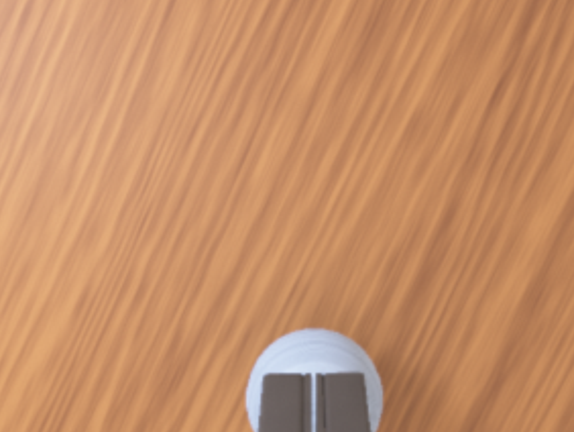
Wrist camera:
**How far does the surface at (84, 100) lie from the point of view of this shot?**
Looks like 24.9 cm.

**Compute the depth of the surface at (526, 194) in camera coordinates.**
The camera is 24.3 cm from the surface at (526, 194).

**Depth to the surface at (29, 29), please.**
24.9 cm from the camera.

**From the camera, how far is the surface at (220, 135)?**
Somewhere near 24.7 cm.

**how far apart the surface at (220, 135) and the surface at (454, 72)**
roughly 12.1 cm

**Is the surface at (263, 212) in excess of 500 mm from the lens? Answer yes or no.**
no

